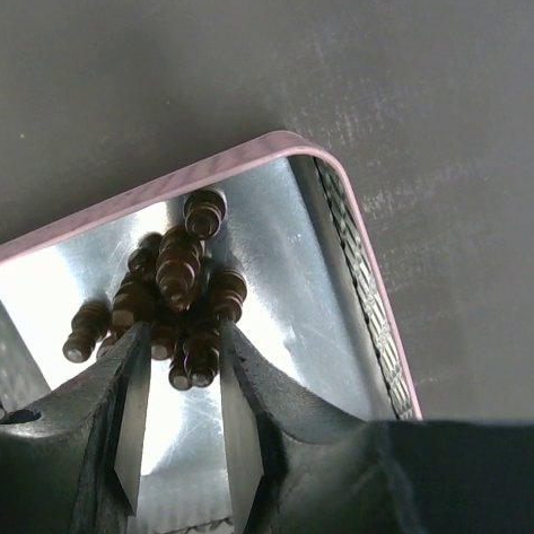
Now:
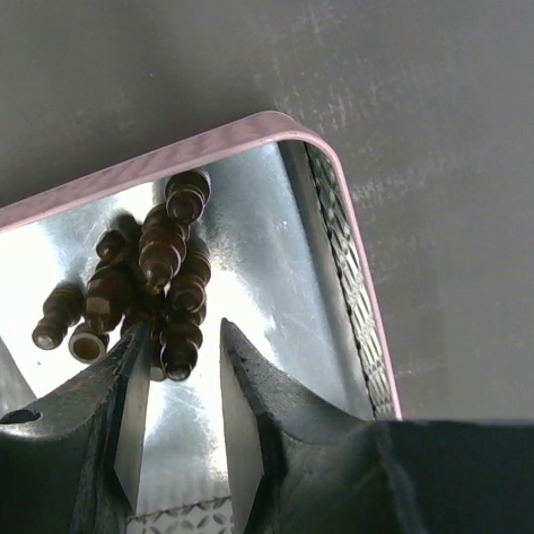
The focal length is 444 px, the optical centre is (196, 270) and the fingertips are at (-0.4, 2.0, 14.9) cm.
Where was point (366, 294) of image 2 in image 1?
[380, 300]
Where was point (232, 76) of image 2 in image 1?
[243, 101]
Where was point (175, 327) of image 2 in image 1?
[198, 337]
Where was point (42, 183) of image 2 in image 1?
[69, 206]
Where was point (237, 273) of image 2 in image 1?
[255, 286]
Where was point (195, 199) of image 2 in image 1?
[212, 215]
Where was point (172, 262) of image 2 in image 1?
[186, 278]
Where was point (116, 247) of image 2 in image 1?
[147, 264]
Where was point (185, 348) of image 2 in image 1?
[207, 355]
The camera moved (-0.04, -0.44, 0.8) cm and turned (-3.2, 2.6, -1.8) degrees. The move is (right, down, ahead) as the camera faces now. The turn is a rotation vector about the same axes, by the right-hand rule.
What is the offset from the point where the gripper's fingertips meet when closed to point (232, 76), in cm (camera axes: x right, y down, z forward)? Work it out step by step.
Match in image 1: (243, 101)
Lens distortion: small
With the camera's turn undone = (243, 101) rotated by (3.2, -2.6, 1.8) degrees = (229, 74)
Parallax in x = 229 - 232 = -3 px, too small to triangulate
Estimated depth: about 14.9 cm
Right of the camera = (x - centre x) * depth / focal length = (232 - 196) * 14.9 / 444 = 1.2 cm
Down from the camera = (y - centre y) * depth / focal length = (76 - 270) * 14.9 / 444 = -6.5 cm
Offset = (right, down, depth) - fingertips = (1.2, -6.5, 14.9) - (-0.4, 2.0, 14.9) = (1.6, -8.5, 0.0) cm
Between the fingers? no
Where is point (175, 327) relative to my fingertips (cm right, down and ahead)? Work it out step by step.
Match in image 1: (198, 337)
Lens distortion: small
With the camera's turn undone = (198, 337) rotated by (3.2, -2.6, 1.8) degrees = (176, 312)
Parallax in y = 312 - 327 = -15 px
Pixels from centre = 312 - 270 = 42 px
Depth = (focal length * move down - pixels from centre * move ahead) / parallax = (444 * (-0.44) - 42 * 0.8) / (-15) = (-195.36 - 33.6) / (-15) = -228.96 / (-15) = 15.3 cm
Right of the camera = (x - centre x) * depth / focal length = (175 - 196) * 15.3 / 444 = -0.7 cm
Down from the camera = (y - centre y) * depth / focal length = (327 - 270) * 15.3 / 444 = 2.0 cm
Offset = (right, down, depth) - fingertips = (-0.7, 2.0, 15.3) - (-0.4, 2.0, 14.9) = (-0.3, 0.0, 0.4) cm
Between the fingers? yes
